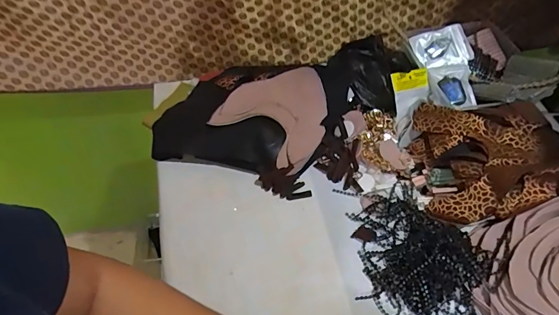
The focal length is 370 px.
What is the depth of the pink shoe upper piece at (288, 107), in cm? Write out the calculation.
Endpoints: (229, 94), (316, 149)
Actual size ≈ 16.9 cm
Size in pixels = √((316 - 229)² + (149 - 94)²) = 103 px
Distance = focal length · actual size / size in pixels = 370 · 16.9 / 103 = 60.7 cm
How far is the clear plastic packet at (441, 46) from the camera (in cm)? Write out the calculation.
Endpoints: (413, 57), (468, 41)
Actual size ≈ 10.1 cm
Size in pixels = √((468 - 413)² + (57 - 41)²) = 57 px
Distance = focal length · actual size / size in pixels = 370 · 10.1 / 57 = 65.6 cm
